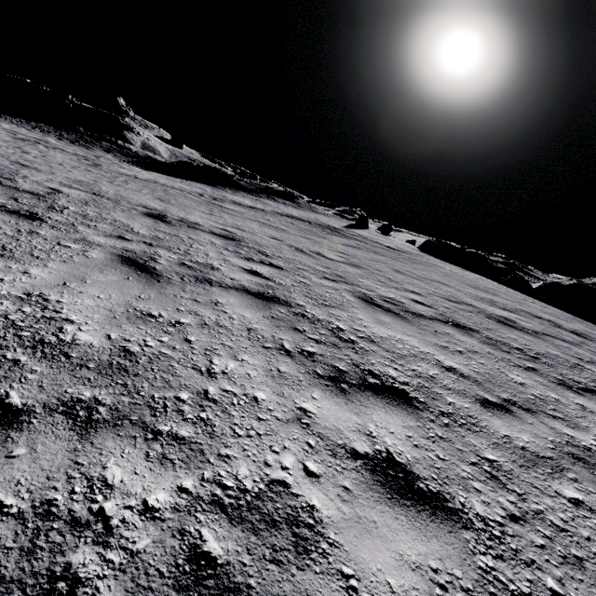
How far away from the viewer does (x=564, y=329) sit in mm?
9656

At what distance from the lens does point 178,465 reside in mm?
1532

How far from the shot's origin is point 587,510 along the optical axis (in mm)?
2100

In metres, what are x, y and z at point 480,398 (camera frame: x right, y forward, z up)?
(2.01, 3.29, -1.10)

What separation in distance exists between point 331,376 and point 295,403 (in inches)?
24.8

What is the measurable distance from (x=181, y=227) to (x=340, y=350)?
5687 millimetres

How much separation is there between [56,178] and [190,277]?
7908mm

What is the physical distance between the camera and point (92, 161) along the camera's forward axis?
18.8m

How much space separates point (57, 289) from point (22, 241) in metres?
1.50

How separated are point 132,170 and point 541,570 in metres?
26.2

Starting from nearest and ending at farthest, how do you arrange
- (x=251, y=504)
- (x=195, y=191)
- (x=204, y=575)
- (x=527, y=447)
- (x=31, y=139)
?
1. (x=204, y=575)
2. (x=251, y=504)
3. (x=527, y=447)
4. (x=195, y=191)
5. (x=31, y=139)

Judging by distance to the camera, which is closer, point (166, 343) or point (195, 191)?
point (166, 343)

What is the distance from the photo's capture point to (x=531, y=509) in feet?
6.41

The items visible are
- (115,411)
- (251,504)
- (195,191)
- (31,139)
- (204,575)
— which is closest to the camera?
(204,575)

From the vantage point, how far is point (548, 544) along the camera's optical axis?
1.74 m

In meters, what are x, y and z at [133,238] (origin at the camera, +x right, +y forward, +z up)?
(-2.87, 5.20, 1.03)

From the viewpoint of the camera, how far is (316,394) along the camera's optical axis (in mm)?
2461

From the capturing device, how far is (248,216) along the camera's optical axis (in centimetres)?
1470

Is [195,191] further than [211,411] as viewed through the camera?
Yes

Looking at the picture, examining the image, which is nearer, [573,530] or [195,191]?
[573,530]

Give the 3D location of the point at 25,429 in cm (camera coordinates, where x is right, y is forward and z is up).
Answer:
(-135, 147, -65)

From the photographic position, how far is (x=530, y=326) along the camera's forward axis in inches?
325

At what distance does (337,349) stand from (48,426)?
254cm
